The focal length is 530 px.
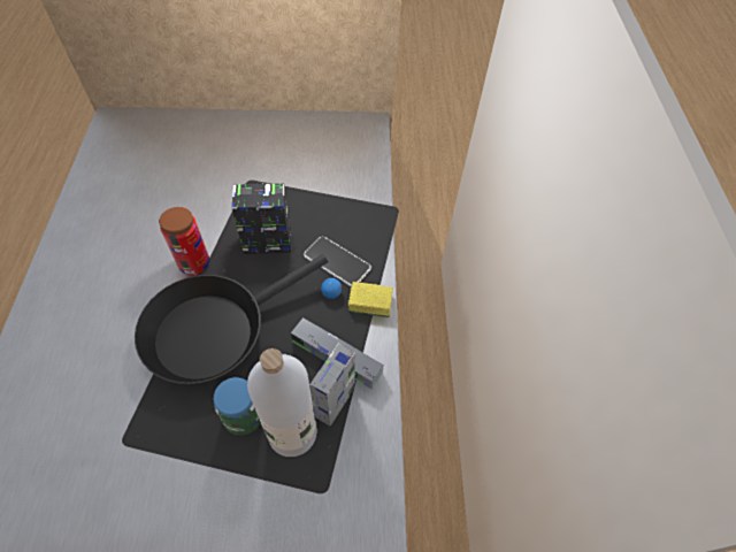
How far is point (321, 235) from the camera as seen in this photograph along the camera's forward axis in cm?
122.8

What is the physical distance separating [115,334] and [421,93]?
2.07 m

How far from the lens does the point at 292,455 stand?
945 millimetres

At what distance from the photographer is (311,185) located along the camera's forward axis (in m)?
1.31

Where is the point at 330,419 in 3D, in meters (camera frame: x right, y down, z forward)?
(-0.067, 0.256, 0.956)

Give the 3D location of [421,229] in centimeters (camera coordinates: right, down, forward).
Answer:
(22.0, -19.2, 220.4)

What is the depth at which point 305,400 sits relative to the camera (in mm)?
790

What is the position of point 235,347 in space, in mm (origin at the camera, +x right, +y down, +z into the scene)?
(-263, 142, 1059)

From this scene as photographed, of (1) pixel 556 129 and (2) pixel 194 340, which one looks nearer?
(1) pixel 556 129

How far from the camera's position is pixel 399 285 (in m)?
2.05

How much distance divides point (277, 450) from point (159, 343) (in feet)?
1.09

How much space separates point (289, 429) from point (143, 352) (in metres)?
0.37

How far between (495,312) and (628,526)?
0.67 meters

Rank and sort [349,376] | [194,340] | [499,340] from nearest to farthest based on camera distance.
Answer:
[349,376], [194,340], [499,340]

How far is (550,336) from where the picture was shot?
0.93 meters

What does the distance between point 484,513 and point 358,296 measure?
0.71m

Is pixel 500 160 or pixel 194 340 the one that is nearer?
pixel 194 340

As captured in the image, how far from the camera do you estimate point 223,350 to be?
105.6 centimetres

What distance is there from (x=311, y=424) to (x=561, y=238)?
516mm

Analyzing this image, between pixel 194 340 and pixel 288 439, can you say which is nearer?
pixel 288 439

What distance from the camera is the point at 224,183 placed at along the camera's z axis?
1.31 m

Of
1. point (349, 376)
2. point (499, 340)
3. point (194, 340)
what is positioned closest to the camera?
point (349, 376)

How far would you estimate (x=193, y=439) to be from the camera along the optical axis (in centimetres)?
96.1
